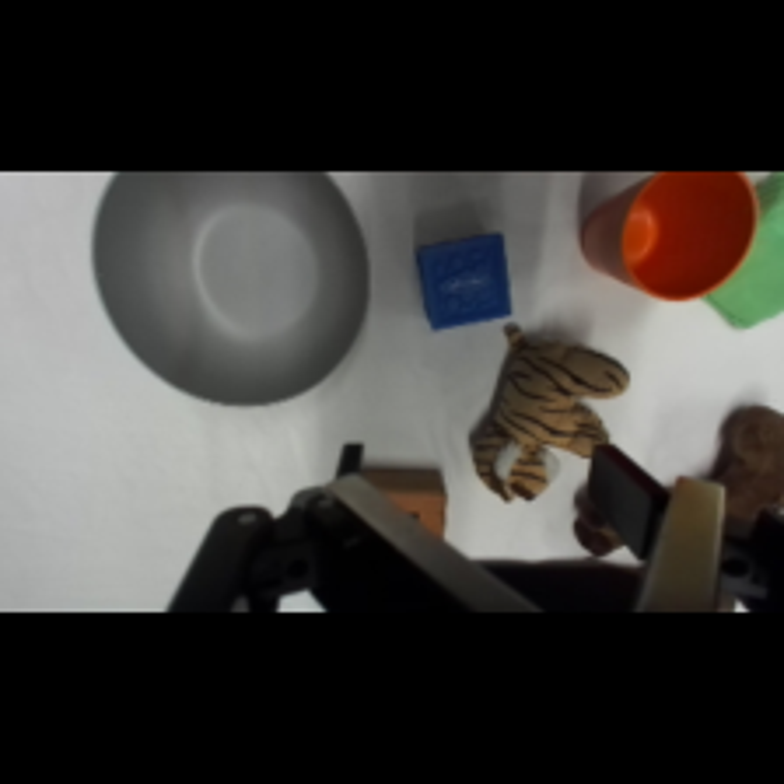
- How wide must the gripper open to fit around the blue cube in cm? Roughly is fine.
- approx. 5 cm
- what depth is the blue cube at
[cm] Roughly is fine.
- approx. 29 cm
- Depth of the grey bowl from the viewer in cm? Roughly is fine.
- approx. 34 cm
